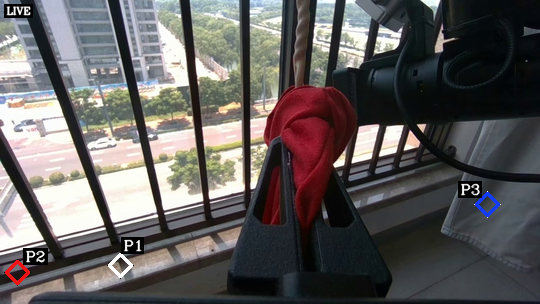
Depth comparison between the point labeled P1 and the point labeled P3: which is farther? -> The point labeled P1 is more distant.
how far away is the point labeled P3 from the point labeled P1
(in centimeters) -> It comes to 57.3 centimeters.
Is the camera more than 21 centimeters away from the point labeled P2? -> Yep.
